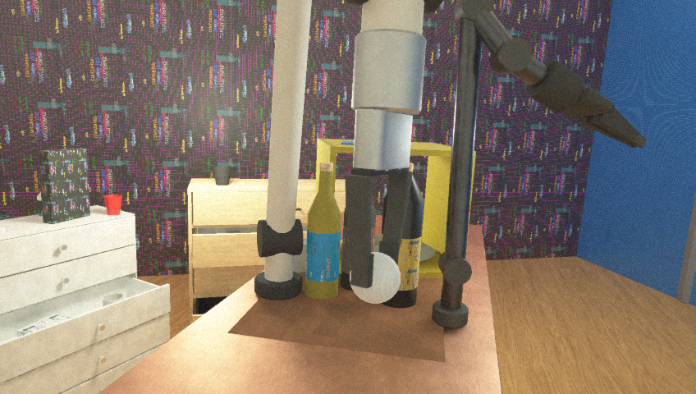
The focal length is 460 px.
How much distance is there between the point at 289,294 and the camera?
1013 millimetres

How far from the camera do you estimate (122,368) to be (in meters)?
1.93

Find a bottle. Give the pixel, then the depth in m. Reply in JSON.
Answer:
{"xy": [323, 240], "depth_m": 1.002}

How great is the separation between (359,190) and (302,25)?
521mm

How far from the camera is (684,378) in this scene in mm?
2282

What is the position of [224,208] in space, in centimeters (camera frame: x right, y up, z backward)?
(-56.2, -5.4, -209.2)

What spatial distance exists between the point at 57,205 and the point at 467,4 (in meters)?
1.84

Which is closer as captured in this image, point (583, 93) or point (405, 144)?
point (405, 144)

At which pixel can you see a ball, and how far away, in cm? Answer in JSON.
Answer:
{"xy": [381, 281], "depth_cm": 48.6}

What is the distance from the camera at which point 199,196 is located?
205.3cm

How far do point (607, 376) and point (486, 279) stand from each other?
5.118 feet

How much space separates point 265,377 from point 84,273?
159.5 centimetres

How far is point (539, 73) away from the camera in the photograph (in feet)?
2.61

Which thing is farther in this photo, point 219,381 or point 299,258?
point 299,258

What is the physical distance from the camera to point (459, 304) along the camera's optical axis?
3.018 ft

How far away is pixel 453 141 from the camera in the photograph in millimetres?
872

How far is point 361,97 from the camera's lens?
46.3cm

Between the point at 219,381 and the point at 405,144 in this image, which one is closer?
the point at 405,144

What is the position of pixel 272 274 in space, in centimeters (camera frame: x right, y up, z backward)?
(-16.8, -17.2, -102.1)
